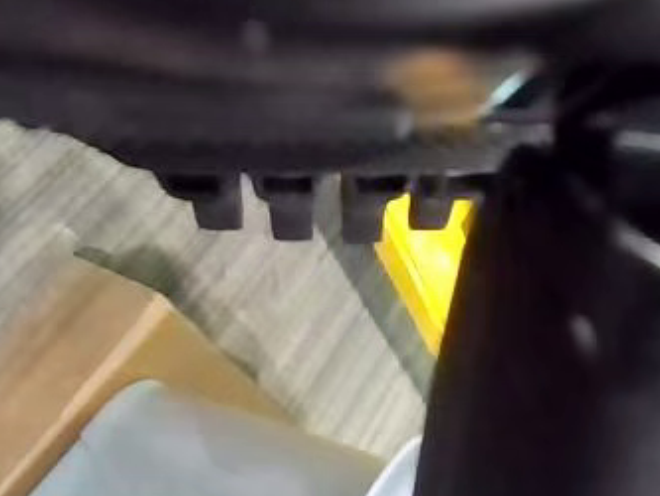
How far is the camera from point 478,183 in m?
0.104

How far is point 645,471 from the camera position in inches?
1.72

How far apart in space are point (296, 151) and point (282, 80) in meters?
0.021

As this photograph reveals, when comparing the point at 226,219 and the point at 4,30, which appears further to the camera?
the point at 226,219

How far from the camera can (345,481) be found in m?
0.346

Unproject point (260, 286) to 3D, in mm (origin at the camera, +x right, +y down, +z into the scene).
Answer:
(-116, 69, 998)

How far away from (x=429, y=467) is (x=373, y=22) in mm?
45

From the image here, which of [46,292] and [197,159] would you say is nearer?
[197,159]

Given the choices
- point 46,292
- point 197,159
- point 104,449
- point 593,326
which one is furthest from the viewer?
point 46,292

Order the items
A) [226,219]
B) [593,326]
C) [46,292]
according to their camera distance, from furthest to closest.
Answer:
[46,292]
[226,219]
[593,326]

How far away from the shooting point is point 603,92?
52mm

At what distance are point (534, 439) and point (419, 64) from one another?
3.3cm

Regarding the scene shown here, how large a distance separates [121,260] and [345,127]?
0.782 meters

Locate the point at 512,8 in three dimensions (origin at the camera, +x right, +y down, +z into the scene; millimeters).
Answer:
(14, -19, 47)

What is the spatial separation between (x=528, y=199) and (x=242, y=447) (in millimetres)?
392

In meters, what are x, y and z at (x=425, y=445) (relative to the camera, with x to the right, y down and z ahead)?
(0.011, 0.022, 0.065)

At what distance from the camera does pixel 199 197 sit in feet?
0.449

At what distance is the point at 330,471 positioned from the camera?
1.161 ft

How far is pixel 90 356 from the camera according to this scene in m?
0.564

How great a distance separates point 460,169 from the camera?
0.269ft

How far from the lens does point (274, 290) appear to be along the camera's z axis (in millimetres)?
1023

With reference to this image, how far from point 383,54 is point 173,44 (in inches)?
0.70

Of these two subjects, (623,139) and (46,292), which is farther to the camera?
(46,292)
